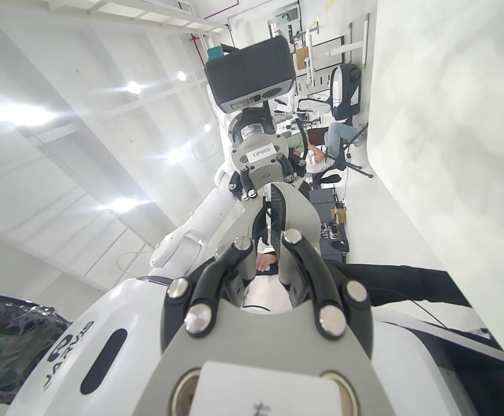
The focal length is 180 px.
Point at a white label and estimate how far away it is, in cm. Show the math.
Position in the image: (228, 389)
Endpoints: (196, 388), (338, 388)
Apparent size = 338 - 196 = 142 px
Real size ≈ 3.7 cm
Depth = focal length · real size / apparent size = 180 · 3.7 / 142 = 4.7 cm
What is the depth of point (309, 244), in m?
0.083
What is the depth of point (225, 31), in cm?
541.3
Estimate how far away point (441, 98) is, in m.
0.195
